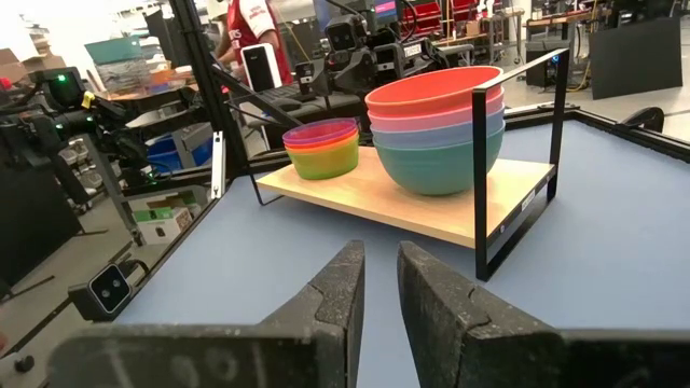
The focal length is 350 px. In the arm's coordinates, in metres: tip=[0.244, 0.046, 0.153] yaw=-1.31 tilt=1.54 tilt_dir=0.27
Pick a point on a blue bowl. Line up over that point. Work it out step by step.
Blue bowl: at (432, 170)
Going straight down, the gripper lands: below the image
Offset right in the image ≈ 0.063 m
Offset up in the image ≈ 0.244 m
Image right, in the arm's axes = (cos(yaw), sin(yaw)) = (cos(-1.31), sin(-1.31)) = (0.258, -0.966)
Image up, in the arm's axes = (-sin(yaw), cos(yaw)) = (0.966, 0.258)
Move = offset right × image right + offset up × image up = 0.063 × (0.258, -0.966) + 0.244 × (0.966, 0.258) = (0.252, 0.002) m
Target = tip + move = (0.244, 0.046) + (0.252, 0.002) = (0.496, 0.048) m
Distance to move = √(0.252² + 0.002²) = 0.252 m
Lined up already (within 0.02 m)? 0.252 ≥ 0.02, so no
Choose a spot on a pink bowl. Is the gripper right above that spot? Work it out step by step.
Pink bowl: at (413, 123)
Going straight down, the gripper lands: below the image
Offset right in the image ≈ 0.048 m
Offset up in the image ≈ 0.243 m
Image right, in the arm's axes = (cos(yaw), sin(yaw)) = (cos(-1.31), sin(-1.31)) = (0.258, -0.966)
Image up, in the arm's axes = (-sin(yaw), cos(yaw)) = (0.966, 0.258)
Move = offset right × image right + offset up × image up = 0.048 × (0.258, -0.966) + 0.243 × (0.966, 0.258) = (0.247, 0.016) m
Target = tip + move = (0.244, 0.046) + (0.247, 0.016) = (0.491, 0.062) m
Distance to move = √(0.247² + 0.016²) = 0.248 m
Lined up (within 0.02 m)? 0.248 ≥ 0.02, so no
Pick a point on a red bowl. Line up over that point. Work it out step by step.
Red bowl: at (435, 100)
Going straight down, the gripper lands: below the image
Offset right in the image ≈ 0.070 m
Offset up in the image ≈ 0.234 m
Image right, in the arm's axes = (cos(yaw), sin(yaw)) = (cos(-1.31), sin(-1.31)) = (0.258, -0.966)
Image up, in the arm's axes = (-sin(yaw), cos(yaw)) = (0.966, 0.258)
Move = offset right × image right + offset up × image up = 0.070 × (0.258, -0.966) + 0.234 × (0.966, 0.258) = (0.244, -0.007) m
Target = tip + move = (0.244, 0.046) + (0.244, -0.007) = (0.488, 0.039) m
Distance to move = √(0.244² + (-0.007)²) = 0.244 m
Lined up already (within 0.02 m)? 0.244 ≥ 0.02, so no
